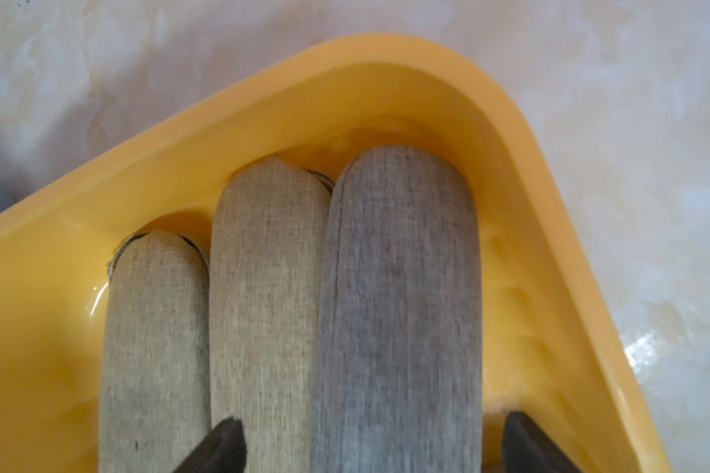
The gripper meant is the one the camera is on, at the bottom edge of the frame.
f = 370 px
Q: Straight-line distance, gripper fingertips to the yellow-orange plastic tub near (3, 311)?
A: 18 centimeters
